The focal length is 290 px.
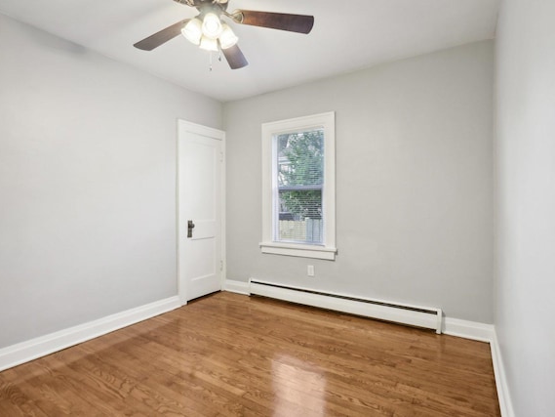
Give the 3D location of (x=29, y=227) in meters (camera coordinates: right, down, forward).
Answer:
(-2.04, 0.15, 2.51)

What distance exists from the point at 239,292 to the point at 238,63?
2938mm

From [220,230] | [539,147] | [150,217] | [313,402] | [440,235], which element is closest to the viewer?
[539,147]

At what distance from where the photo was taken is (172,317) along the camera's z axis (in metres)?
3.34

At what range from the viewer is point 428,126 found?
2.84 meters

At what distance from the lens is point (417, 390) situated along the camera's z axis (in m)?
1.93

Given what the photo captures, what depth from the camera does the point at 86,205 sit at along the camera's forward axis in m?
2.87

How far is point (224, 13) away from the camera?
2027 mm

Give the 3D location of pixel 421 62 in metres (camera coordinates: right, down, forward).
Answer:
(1.45, -1.46, 2.89)

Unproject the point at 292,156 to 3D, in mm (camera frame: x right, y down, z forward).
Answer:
(197, -677, 3837)

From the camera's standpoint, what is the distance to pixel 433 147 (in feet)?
9.26

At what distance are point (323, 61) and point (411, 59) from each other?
89 centimetres

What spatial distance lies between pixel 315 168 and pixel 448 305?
2040mm

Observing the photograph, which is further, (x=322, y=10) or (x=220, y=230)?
(x=220, y=230)

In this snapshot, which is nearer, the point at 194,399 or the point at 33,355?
the point at 194,399

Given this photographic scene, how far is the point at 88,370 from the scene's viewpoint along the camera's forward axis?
2.31m

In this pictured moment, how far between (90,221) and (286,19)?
98.1 inches

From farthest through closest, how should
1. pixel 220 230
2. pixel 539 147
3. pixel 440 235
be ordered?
pixel 220 230
pixel 440 235
pixel 539 147

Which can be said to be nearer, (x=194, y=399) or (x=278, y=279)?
(x=194, y=399)

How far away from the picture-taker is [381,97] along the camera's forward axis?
10.2ft

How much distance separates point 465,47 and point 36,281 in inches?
170

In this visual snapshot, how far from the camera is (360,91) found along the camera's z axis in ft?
10.6

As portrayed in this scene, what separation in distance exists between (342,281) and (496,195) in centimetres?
175
